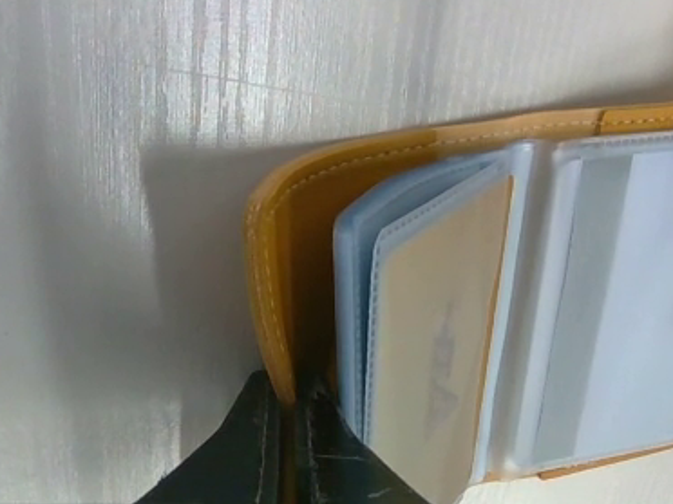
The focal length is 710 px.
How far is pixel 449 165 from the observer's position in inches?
5.58

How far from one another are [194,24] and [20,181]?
0.123 feet

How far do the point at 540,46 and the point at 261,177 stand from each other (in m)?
0.069

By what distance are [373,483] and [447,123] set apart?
0.284 feet

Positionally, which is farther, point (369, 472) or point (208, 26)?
point (208, 26)

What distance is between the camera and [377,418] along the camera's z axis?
0.128 metres

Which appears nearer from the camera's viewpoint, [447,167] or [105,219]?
[105,219]

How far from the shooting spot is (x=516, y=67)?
0.155 metres

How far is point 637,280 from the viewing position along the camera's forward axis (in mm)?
177

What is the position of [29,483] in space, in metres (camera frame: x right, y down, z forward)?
(-0.059, 0.044, 0.128)

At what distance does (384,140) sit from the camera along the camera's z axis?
0.449 feet

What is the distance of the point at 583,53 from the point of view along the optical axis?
6.44 inches

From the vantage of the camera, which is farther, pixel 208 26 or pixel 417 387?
pixel 417 387

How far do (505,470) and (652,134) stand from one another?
0.093 m

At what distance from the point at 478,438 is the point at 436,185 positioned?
78mm

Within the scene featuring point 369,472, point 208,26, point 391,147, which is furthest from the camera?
point 391,147

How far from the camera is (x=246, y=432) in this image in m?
0.104

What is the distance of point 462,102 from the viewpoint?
15.0 cm

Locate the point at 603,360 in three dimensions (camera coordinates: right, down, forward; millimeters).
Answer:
(68, 28, 184)

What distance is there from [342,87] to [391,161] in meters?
0.017

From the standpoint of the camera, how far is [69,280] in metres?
0.119

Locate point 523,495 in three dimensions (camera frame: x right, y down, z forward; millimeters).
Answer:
(59, 78, 224)

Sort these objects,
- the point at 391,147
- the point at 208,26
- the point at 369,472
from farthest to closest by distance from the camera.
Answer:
the point at 391,147 → the point at 208,26 → the point at 369,472
